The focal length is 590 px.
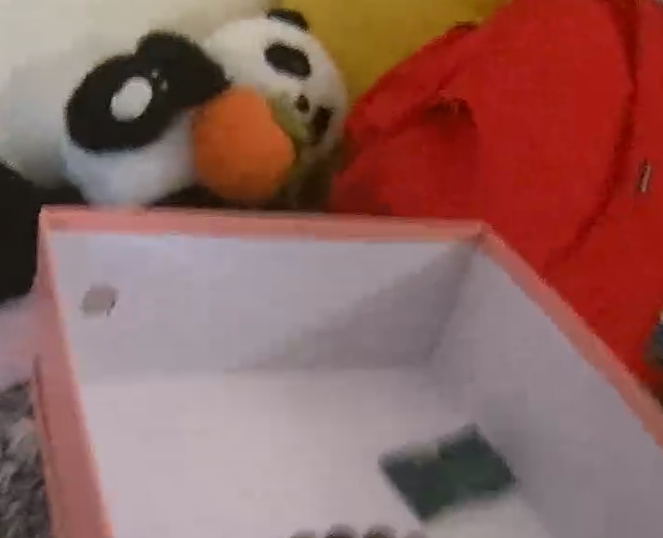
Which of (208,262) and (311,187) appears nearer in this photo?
(208,262)

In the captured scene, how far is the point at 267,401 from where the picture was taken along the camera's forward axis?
1.395 feet

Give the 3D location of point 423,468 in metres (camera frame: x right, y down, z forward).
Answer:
(0.067, 0.134, 0.413)

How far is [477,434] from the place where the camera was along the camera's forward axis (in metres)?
0.460

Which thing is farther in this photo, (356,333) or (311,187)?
(311,187)

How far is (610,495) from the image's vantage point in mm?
359

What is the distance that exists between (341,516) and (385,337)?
16.5cm

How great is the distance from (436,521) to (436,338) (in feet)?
0.559

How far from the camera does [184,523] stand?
319mm

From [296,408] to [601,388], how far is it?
0.210m

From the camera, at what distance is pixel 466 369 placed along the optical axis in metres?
0.483

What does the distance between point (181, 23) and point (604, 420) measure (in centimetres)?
60.9

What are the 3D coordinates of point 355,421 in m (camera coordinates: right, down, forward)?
(0.018, 0.107, 0.435)

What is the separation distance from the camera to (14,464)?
13.06 inches

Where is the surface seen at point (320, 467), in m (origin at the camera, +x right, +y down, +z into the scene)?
(-0.005, 0.126, 0.387)

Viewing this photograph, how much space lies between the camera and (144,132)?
1.763 ft

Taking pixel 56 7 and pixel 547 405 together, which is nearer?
pixel 547 405

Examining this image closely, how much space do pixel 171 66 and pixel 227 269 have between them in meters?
0.257

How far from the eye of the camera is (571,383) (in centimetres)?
39.8

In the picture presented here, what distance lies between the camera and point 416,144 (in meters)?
0.548

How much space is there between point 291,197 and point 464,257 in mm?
198
